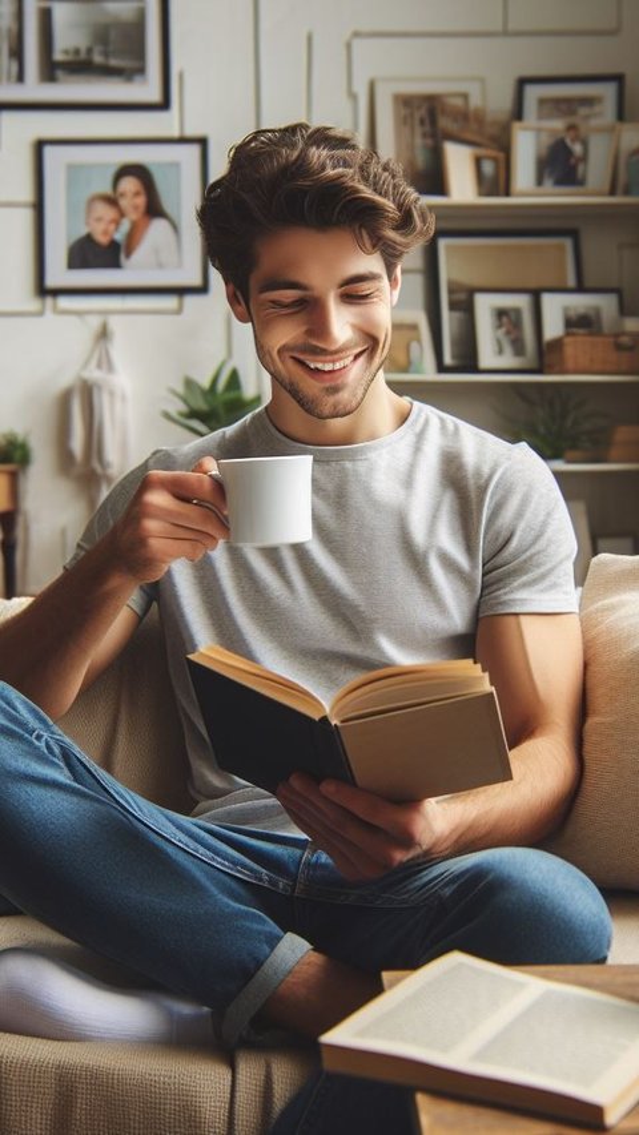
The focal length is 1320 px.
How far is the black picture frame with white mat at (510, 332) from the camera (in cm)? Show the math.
Opposite edges: (507, 292), (507, 373)
Physical size ≈ 28.3 cm
Apparent size = 373 - 292 = 81 px
Depth = focal length * physical size / apparent size = 1320 * 28.3 / 81 = 461.2 cm
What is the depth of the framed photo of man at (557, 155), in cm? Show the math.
Opposite edges: (509, 159), (615, 159)
Physical size ≈ 36.9 cm
Apparent size = 615 - 509 = 106 px
Depth = focal length * physical size / apparent size = 1320 * 36.9 / 106 = 459.5 cm
